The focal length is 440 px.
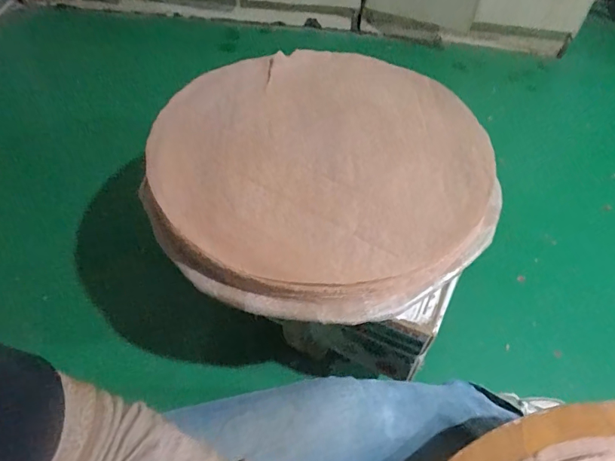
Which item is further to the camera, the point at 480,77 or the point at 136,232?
the point at 480,77

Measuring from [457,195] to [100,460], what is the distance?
545 mm

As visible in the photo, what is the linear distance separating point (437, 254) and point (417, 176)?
0.16 m

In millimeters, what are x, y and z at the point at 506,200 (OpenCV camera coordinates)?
(501, -75, 1077)

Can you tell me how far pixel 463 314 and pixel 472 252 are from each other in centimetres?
28.8

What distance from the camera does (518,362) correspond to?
2.795 feet

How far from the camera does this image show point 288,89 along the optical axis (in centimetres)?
82.1

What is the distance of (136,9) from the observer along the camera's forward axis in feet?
4.49

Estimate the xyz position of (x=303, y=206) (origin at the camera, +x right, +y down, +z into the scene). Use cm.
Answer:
(-0.5, -3.5, 64.5)

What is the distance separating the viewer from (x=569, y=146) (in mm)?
1213

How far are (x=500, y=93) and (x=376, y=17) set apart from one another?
466 mm

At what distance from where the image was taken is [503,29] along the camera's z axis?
1359mm

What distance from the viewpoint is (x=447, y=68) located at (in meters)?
1.45

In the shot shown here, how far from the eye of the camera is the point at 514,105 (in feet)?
4.27

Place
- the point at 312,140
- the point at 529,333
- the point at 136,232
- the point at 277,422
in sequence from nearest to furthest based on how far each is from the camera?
the point at 277,422 → the point at 312,140 → the point at 529,333 → the point at 136,232

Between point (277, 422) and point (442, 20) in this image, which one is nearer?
point (277, 422)

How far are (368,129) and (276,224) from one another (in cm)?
26.4

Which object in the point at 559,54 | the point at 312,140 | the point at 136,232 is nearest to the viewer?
the point at 312,140

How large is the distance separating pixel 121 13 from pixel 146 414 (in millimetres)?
1384

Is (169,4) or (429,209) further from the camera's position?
(169,4)

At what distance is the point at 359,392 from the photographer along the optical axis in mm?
461

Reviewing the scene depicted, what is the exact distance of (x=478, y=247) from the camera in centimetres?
64.4

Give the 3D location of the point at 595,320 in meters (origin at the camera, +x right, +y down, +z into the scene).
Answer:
(0.609, 0.190, 0.896)
